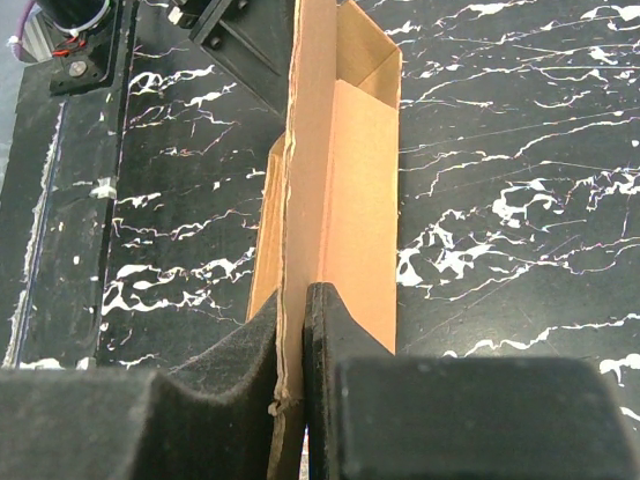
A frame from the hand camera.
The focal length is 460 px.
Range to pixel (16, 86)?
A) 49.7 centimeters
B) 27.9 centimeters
A
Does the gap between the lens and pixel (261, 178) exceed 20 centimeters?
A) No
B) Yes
B
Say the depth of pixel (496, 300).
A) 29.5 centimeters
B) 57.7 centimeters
A
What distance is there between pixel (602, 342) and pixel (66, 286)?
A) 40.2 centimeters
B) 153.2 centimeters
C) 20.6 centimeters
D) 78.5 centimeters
A
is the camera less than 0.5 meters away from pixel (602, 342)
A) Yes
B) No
A
